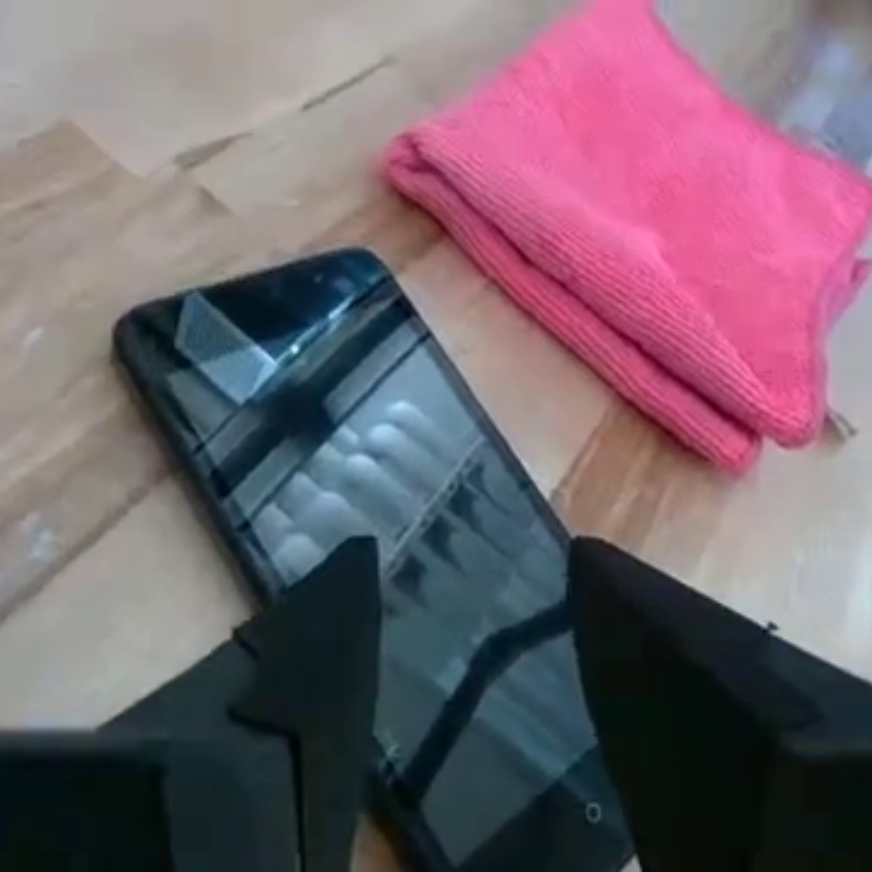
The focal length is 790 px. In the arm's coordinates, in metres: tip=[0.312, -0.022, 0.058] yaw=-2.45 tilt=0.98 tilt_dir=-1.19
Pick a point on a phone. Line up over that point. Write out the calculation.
Phone: pixel (333, 437)
Spot straight below the gripper: (318, 703)
Offset right in the image ~ -0.003 m
Offset up in the image ~ 0.061 m
Image right, in the arm's axes = (cos(yaw), sin(yaw)) = (cos(-2.45), sin(-2.45)) = (-0.770, -0.638)
Image up, in the arm's axes = (-sin(yaw), cos(yaw)) = (0.638, -0.770)
Move = offset right * image right + offset up * image up = -0.003 * (-0.770, -0.638) + 0.061 * (0.638, -0.770) = (0.041, -0.045) m
New position = tip + move = (0.312, -0.022) + (0.041, -0.045) = (0.353, -0.067) m
Distance to move = sqrt(0.041**2 + (-0.045)**2) = 0.061 m
Lined up before the move (within 0.02 m)? 0.061 >= 0.02, so no
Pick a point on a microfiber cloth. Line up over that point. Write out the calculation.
Microfiber cloth: pixel (664, 228)
Spot straight below the gripper: (318, 703)
Offset right in the image ~ 0.100 m
Offset up in the image ~ 0.156 m
Image right, in the arm's axes = (cos(yaw), sin(yaw)) = (cos(-2.45), sin(-2.45)) = (-0.770, -0.638)
Image up, in the arm's axes = (-sin(yaw), cos(yaw)) = (0.638, -0.770)
Move = offset right * image right + offset up * image up = 0.100 * (-0.770, -0.638) + 0.156 * (0.638, -0.770) = (0.023, -0.184) m
New position = tip + move = (0.312, -0.022) + (0.023, -0.184) = (0.335, -0.206) m
Distance to move = sqrt(0.023**2 + (-0.184)**2) = 0.185 m
Lined up before the move (within 0.02 m)? 0.185 >= 0.02, so no
